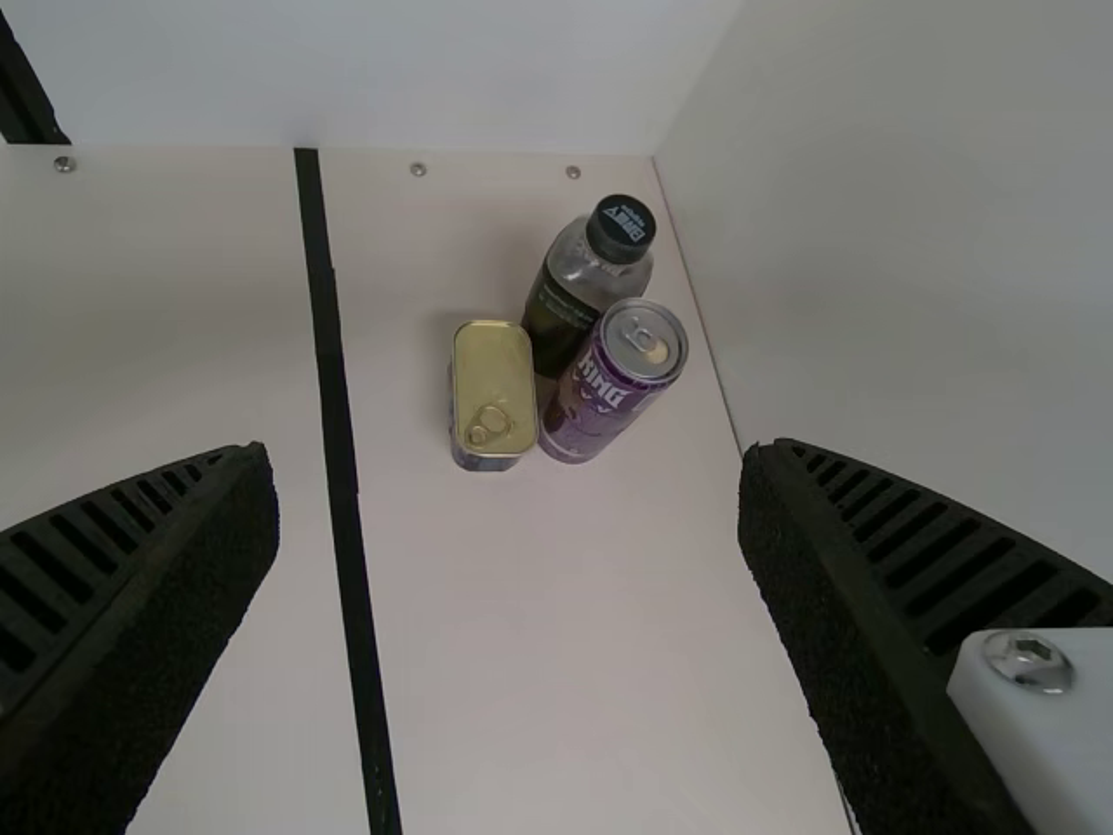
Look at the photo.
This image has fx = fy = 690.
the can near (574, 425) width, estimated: 5.2cm
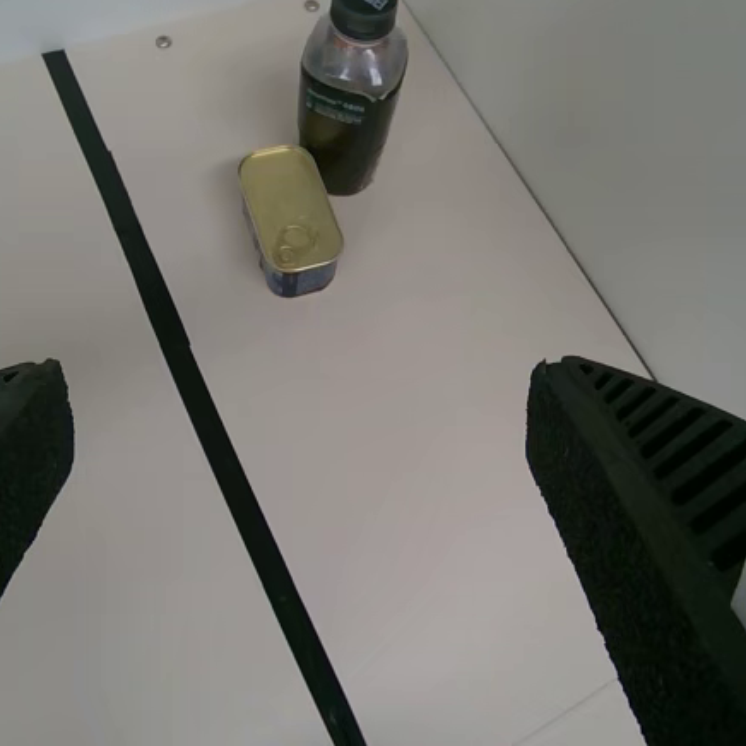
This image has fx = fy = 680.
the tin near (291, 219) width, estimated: 5.7cm
